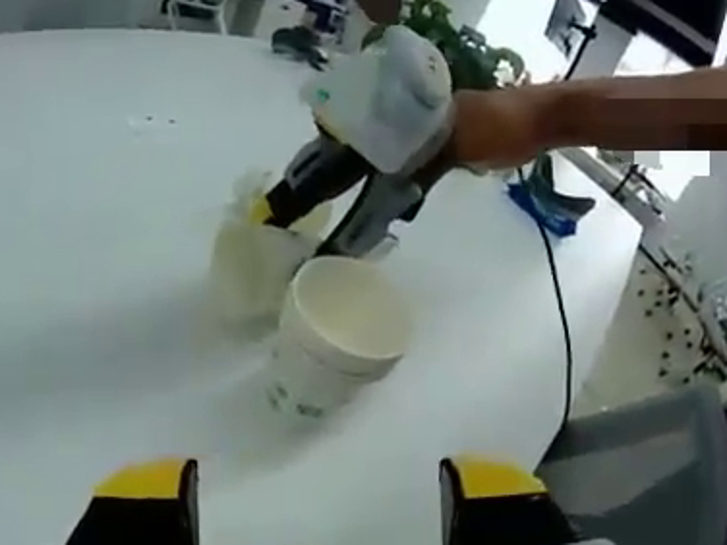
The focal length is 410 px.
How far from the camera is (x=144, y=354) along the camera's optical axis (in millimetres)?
252

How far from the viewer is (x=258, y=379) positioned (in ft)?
0.924

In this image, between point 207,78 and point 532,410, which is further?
point 207,78

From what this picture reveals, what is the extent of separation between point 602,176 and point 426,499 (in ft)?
11.567

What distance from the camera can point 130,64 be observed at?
1.992 ft

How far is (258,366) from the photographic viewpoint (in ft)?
0.950

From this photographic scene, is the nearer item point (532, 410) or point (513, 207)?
point (532, 410)

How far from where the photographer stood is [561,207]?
0.779m

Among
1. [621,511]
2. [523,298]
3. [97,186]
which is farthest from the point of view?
[523,298]

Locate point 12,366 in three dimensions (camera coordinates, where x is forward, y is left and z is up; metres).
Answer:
(0.192, 0.230, -0.064)

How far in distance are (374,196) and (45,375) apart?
9.84 inches

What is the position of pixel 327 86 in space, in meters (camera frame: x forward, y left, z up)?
(0.207, 0.018, 0.102)

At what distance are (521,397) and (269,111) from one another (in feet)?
1.903

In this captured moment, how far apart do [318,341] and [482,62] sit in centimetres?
74.0

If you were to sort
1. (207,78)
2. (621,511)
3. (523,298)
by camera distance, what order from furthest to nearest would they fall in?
(207,78), (523,298), (621,511)

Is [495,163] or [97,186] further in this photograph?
[97,186]

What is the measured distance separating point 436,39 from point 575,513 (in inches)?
31.07

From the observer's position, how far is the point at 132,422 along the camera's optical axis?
0.214 m

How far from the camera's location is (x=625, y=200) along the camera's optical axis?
2.831 m

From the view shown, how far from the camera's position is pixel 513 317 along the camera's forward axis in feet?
1.608

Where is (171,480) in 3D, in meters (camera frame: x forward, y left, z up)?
(0.083, 0.046, -0.051)

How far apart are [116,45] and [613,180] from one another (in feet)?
11.472

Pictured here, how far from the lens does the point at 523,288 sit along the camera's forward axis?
1.831 ft
